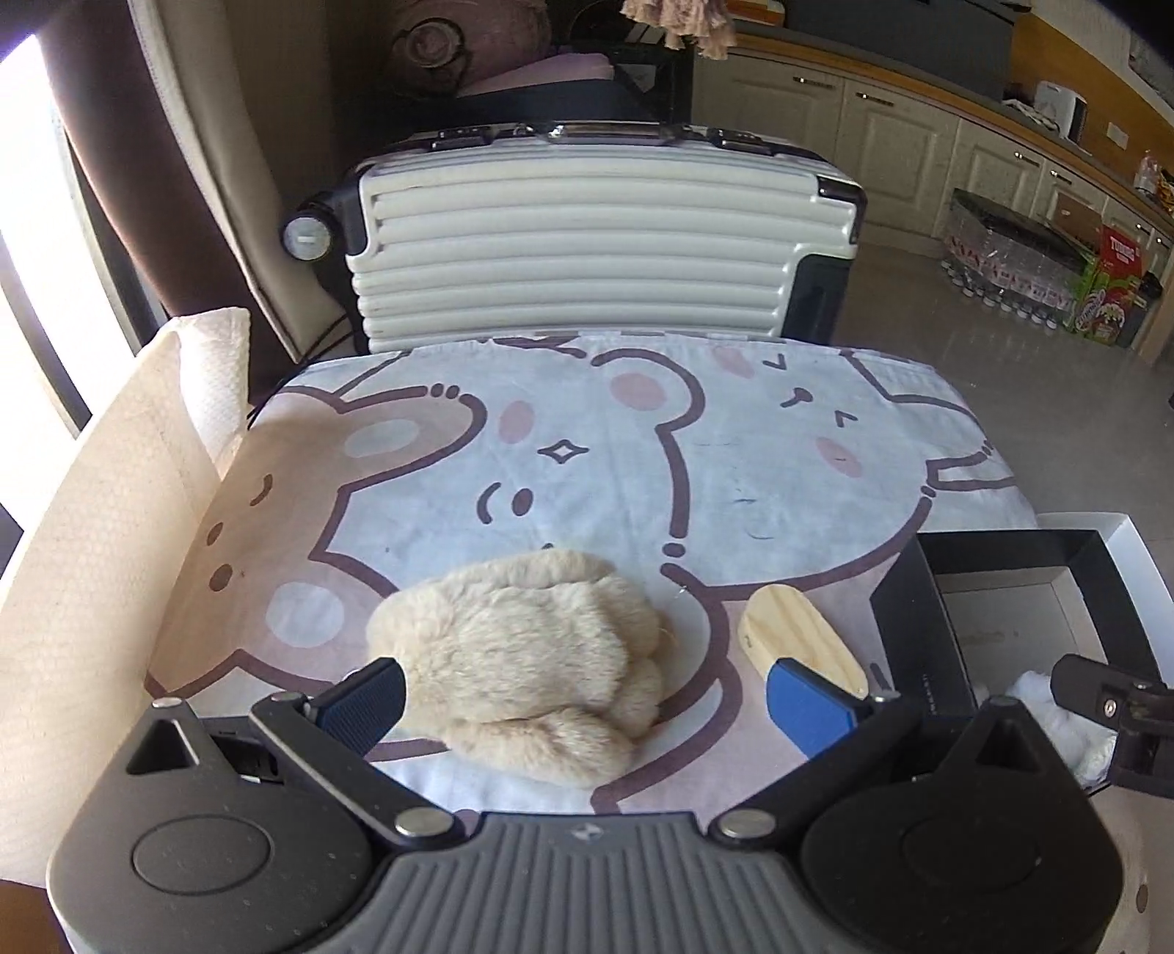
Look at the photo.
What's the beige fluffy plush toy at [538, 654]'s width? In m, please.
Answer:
0.15 m
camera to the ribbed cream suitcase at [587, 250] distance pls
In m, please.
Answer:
0.44 m
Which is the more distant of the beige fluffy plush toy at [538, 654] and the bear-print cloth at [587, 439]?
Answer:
the bear-print cloth
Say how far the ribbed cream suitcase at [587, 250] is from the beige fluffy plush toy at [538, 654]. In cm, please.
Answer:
36 cm
